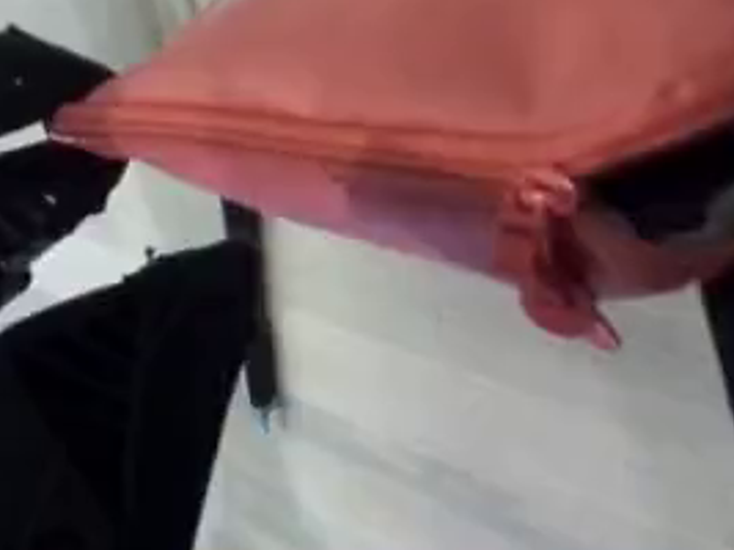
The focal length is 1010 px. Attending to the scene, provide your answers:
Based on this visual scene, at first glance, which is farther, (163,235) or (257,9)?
(163,235)

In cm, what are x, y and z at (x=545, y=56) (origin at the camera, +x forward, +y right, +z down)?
(19.3, 3.5, -4.3)

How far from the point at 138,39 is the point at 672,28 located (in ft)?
0.973

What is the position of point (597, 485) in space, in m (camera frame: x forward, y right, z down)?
(0.334, 0.077, 0.069)

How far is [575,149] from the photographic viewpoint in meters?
0.177

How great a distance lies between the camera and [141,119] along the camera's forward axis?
256mm

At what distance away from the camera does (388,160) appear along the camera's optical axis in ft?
0.666

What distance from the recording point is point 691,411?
0.291 meters

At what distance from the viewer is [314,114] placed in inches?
8.54

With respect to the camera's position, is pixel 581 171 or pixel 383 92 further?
pixel 383 92

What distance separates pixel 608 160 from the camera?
17.8 cm

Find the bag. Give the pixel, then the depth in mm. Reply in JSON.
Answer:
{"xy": [460, 59], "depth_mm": 204}

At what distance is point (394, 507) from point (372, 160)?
0.824ft

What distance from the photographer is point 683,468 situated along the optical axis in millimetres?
303

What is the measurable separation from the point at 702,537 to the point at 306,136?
184 millimetres

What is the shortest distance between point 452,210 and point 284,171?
0.047 metres

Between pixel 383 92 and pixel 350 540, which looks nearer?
pixel 383 92

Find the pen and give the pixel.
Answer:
[262, 361]

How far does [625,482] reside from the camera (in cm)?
32.3
